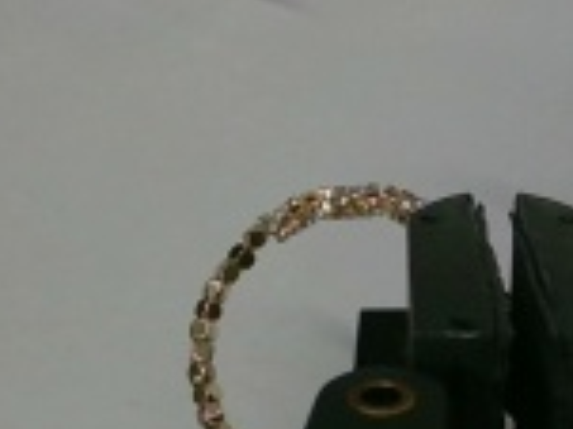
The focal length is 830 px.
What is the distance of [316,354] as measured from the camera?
6.20 inches

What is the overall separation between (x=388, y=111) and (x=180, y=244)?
5.3 cm

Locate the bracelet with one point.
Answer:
(244, 305)

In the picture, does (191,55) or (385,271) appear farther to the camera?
(191,55)

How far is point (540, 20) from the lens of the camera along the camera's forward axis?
18.3 cm

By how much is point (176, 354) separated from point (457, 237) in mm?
87

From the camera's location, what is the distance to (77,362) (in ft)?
0.56

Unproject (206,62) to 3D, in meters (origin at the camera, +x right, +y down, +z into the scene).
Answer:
(-0.018, -0.036, 0.203)

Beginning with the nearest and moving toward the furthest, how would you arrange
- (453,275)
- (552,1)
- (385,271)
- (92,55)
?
1. (453,275)
2. (385,271)
3. (552,1)
4. (92,55)

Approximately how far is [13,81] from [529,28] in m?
0.13

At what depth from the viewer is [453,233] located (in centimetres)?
9.3

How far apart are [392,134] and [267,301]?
4.5 centimetres

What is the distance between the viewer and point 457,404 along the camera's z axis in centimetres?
7.4

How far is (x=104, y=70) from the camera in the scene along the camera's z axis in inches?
8.26

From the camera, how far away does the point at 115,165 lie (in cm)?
19.4

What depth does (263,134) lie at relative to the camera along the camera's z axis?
0.614 ft

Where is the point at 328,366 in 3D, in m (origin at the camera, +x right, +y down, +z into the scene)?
(0.008, 0.028, 0.156)

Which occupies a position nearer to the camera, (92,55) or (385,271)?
(385,271)
